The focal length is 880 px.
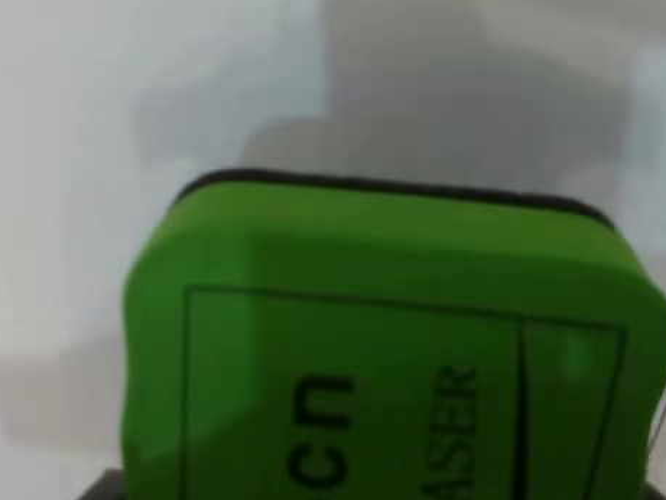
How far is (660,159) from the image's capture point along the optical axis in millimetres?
161

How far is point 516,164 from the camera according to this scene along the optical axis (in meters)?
0.164

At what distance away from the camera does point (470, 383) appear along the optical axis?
0.091 metres

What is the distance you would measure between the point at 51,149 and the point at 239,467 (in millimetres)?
92

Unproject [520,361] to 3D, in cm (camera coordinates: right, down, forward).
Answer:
(1.9, 1.2, 9.0)

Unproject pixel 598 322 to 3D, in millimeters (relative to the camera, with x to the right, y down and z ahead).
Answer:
(27, 7, 89)

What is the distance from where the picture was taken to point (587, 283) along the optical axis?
0.088 m

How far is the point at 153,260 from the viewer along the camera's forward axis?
0.089 meters

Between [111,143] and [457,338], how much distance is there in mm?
98

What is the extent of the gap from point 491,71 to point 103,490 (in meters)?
0.098

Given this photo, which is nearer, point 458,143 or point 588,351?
point 588,351

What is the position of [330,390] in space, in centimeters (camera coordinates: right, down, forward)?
(0.0, 1.5, 9.2)

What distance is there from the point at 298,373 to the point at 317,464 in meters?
0.011

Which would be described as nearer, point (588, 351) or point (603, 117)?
point (588, 351)

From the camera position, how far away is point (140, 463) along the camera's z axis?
0.095 metres

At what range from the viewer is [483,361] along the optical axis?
90mm

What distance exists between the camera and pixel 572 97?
6.25 inches

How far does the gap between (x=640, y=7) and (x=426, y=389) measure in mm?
89

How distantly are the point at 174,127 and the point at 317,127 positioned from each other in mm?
27

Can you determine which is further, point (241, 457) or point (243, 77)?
point (243, 77)

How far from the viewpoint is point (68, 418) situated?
0.195 meters
